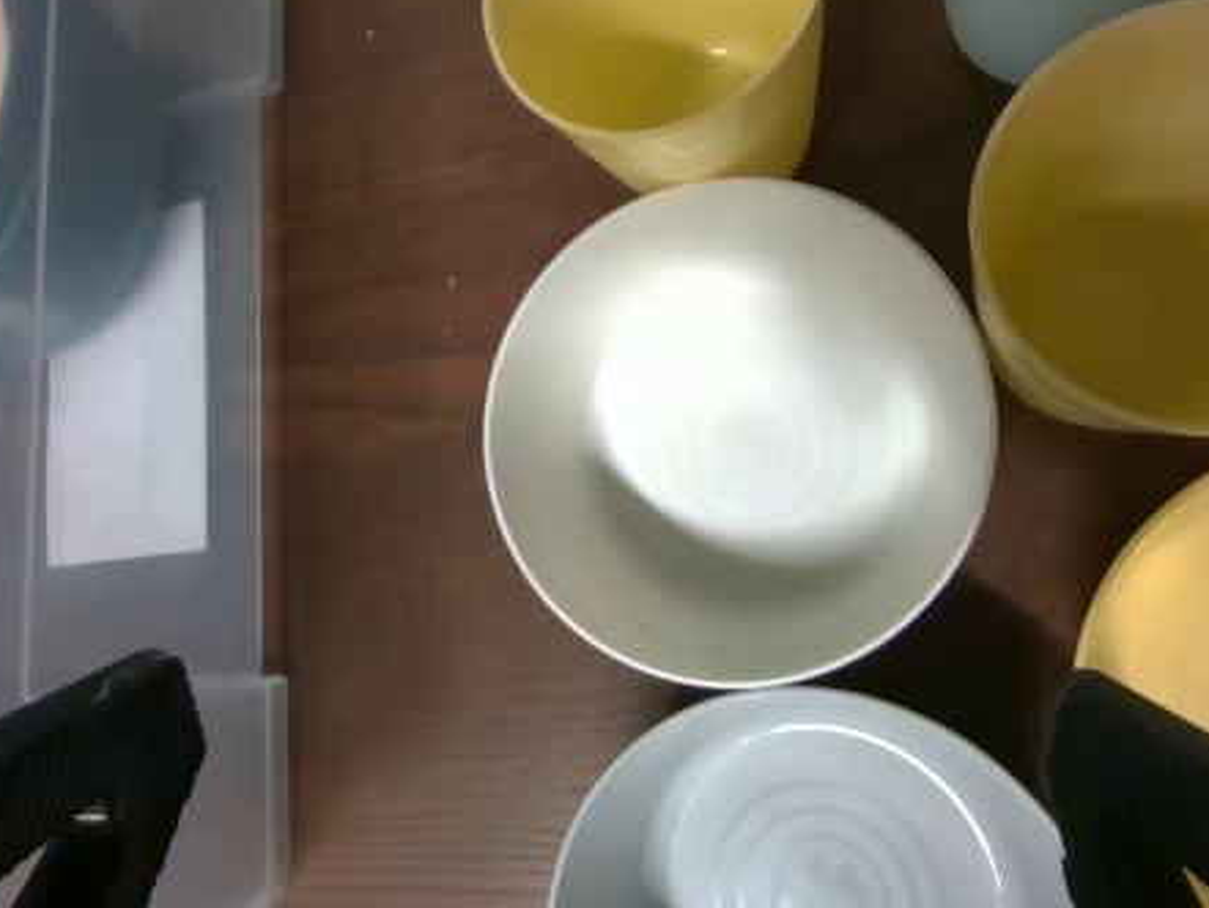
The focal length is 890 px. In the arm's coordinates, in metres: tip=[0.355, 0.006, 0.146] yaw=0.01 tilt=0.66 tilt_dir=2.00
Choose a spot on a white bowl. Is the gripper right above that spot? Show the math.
White bowl: pixel (738, 429)
Going straight down, the gripper lands at: (764, 642)
Offset right in the picture ≈ -0.010 m
Offset up in the picture ≈ 0.055 m
Picture right, in the arm's axes = (cos(yaw), sin(yaw)) = (cos(0.01), sin(0.01)) = (1.000, 0.010)
Picture up, in the arm's axes = (-sin(yaw), cos(yaw)) = (-0.010, 1.000)
Move = offset right × picture right + offset up × picture up = -0.010 × (1.000, 0.010) + 0.055 × (-0.010, 1.000) = (-0.011, 0.055) m
New position = tip + move = (0.355, 0.006) + (-0.011, 0.055) = (0.344, 0.061) m
Length of the move = √((-0.011)² + 0.055²) = 0.056 m
Lined up (within 0.02 m)? 0.056 ≥ 0.02, so no
